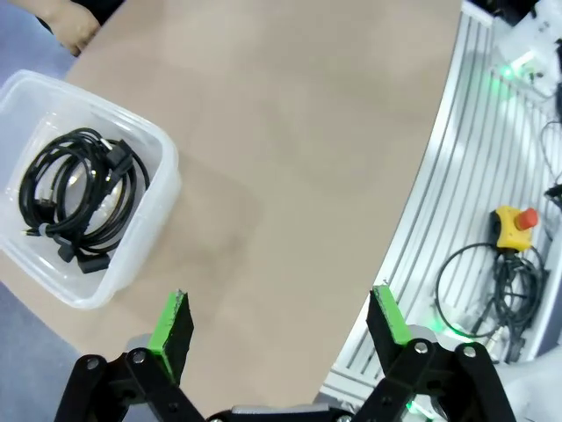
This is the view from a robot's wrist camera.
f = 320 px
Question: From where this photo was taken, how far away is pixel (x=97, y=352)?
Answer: Roughly 369 millimeters from the viewpoint.

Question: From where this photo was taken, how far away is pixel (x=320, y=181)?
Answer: Roughly 412 millimeters from the viewpoint.

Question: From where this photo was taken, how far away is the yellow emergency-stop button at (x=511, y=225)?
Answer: Roughly 500 millimeters from the viewpoint.

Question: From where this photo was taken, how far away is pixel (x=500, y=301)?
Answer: Roughly 507 millimeters from the viewpoint.

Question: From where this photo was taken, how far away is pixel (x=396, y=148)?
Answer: Roughly 423 millimeters from the viewpoint.

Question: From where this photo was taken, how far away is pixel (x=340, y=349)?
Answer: Roughly 380 millimeters from the viewpoint.

